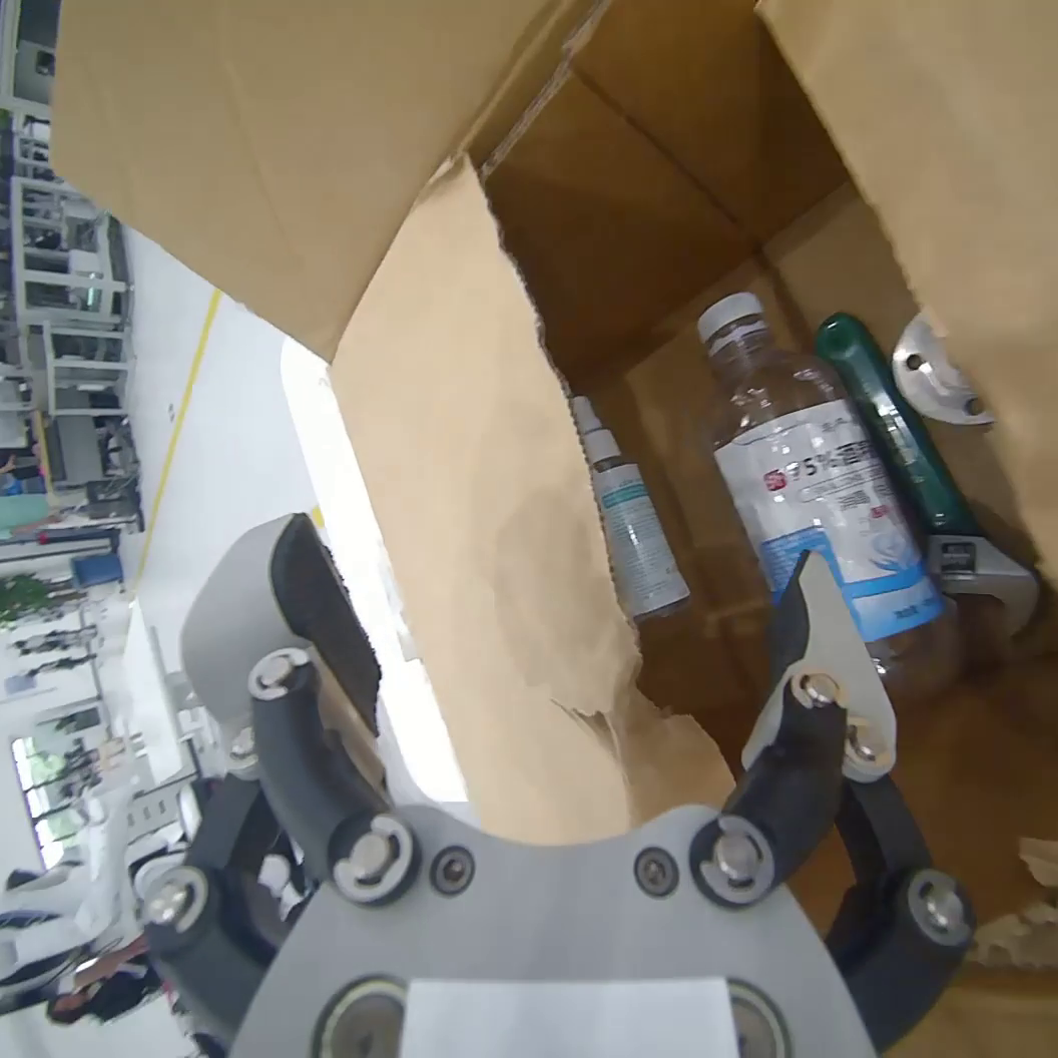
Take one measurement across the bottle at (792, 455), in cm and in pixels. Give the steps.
Physical span: about 18.7 cm
Opposite edges: (720, 301), (906, 699)
Span in pixels = sqrt((906 - 720)^2 + (699 - 301)^2) = 439 px
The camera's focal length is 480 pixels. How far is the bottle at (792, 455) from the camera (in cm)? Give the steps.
Distance = focal length * physical span / span in pixels = 480 * 18.7 / 439 = 20.4 cm
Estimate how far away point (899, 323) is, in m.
0.204
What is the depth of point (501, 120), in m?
0.138
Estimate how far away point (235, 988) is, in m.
0.058
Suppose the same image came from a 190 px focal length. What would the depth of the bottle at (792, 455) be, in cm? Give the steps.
Distance = focal length * physical span / span in pixels = 190 * 18.7 / 439 = 8.1 cm
